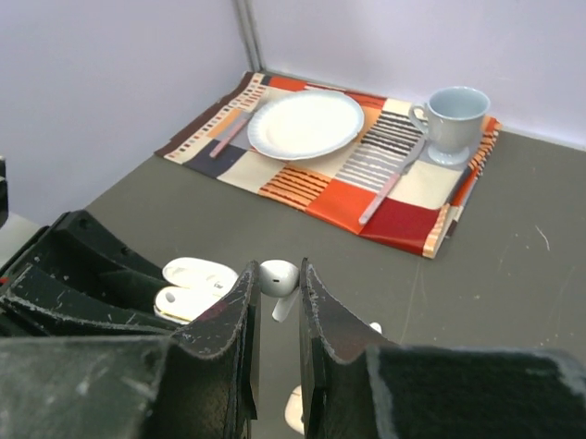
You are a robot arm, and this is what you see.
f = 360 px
I want the one farther from the camera, the spot at pixel (233, 280) or the spot at pixel (534, 85). Return JSON.
Answer:
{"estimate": "spot at pixel (534, 85)"}
Compute the norm of the vector from the spot at pixel (565, 316) to the spot at pixel (311, 286). [centimetres] Return JSON.
Answer:
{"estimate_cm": 43}
43 centimetres — is the spot at pixel (324, 63) closer than that to the camera? Return JSON.
Answer:
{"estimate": false}
